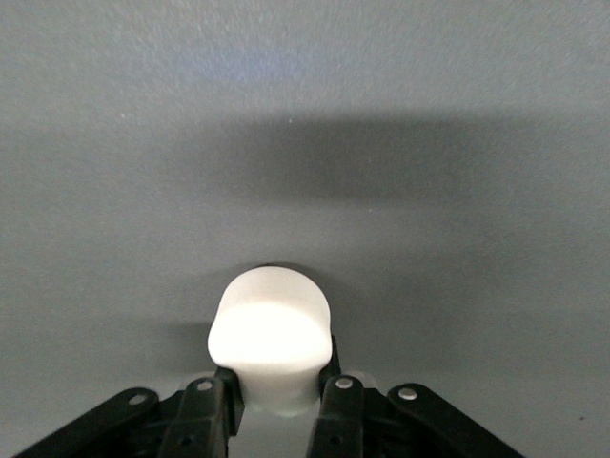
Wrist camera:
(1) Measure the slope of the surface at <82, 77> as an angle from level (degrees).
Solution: 0°
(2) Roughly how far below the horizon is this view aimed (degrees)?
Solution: 69°
